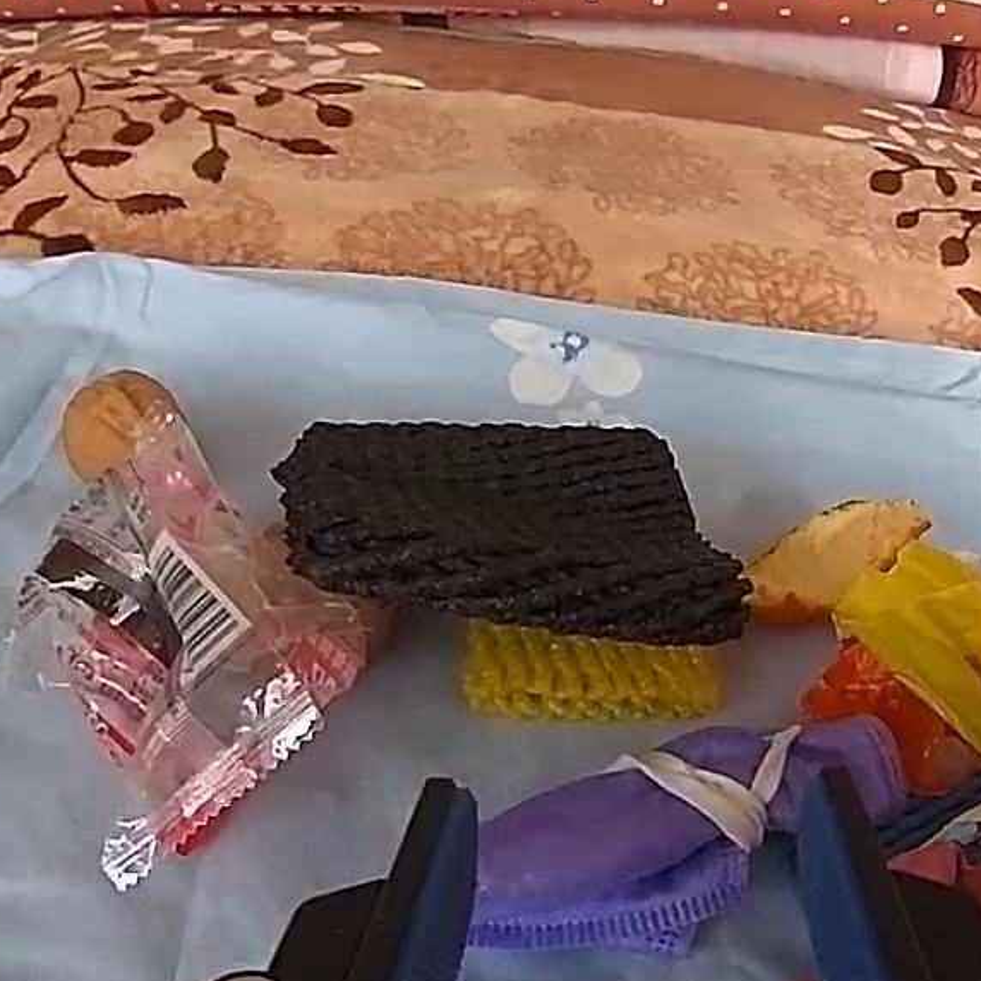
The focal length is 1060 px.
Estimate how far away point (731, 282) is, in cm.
42.3
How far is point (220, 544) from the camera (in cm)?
18.7
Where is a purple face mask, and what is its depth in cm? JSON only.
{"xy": [635, 853], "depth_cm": 18.1}
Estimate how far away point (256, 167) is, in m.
0.408
